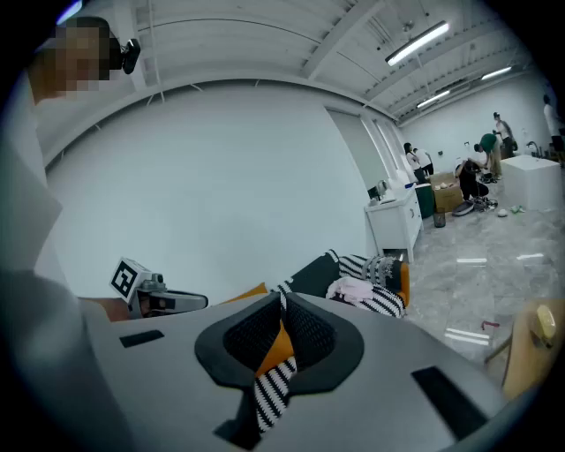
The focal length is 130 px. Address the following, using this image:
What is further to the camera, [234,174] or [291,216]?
[291,216]

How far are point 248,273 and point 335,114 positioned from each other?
2.857 m

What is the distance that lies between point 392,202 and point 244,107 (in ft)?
6.124

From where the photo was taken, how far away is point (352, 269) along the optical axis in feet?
3.346

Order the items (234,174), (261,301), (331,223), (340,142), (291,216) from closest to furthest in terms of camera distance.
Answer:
1. (261,301)
2. (234,174)
3. (291,216)
4. (331,223)
5. (340,142)

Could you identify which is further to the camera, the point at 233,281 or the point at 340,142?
the point at 340,142

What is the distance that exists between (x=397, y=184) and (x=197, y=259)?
3661mm

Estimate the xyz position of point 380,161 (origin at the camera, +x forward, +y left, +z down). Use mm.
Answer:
(2314, -2052, -1426)

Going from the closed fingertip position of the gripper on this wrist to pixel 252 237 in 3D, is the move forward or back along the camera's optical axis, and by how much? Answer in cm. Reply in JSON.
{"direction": "forward", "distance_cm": 87.6}

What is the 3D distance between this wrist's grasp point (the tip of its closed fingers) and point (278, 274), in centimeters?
98.1

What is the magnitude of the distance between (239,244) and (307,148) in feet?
3.850

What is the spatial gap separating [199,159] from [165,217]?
0.506 metres

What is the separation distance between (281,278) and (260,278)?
0.552 ft

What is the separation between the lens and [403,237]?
4.158ft

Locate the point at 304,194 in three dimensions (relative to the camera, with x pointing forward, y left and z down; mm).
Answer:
(1204, -188, -315)

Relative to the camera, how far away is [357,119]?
220.1cm

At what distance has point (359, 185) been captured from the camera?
157.5 cm

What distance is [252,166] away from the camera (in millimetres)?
1035

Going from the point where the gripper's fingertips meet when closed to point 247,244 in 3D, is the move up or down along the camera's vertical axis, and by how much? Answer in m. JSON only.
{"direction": "down", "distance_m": 0.067}

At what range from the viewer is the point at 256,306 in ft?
0.283

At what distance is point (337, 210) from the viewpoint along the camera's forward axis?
135.8cm

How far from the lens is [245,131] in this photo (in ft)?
3.394

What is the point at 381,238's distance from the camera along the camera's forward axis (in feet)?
4.963

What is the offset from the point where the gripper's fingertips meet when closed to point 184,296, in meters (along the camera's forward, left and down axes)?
(0.093, 0.176, 0.072)

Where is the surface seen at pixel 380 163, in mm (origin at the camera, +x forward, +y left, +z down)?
(2301, -2032, -1375)

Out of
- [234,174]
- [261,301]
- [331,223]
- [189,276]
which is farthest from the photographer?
[331,223]
